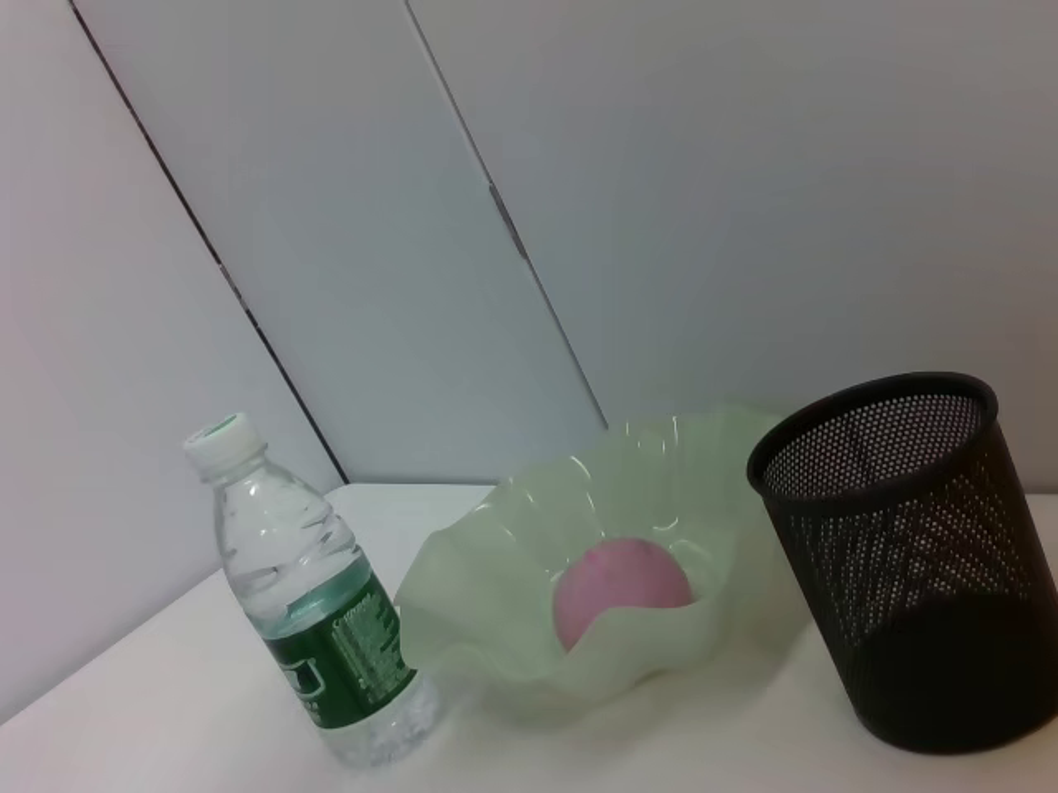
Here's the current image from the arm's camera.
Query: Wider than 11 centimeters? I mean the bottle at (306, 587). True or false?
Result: False
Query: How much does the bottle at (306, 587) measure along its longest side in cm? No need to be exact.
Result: ~18 centimeters
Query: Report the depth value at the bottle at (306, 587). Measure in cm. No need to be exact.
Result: ~45 centimeters
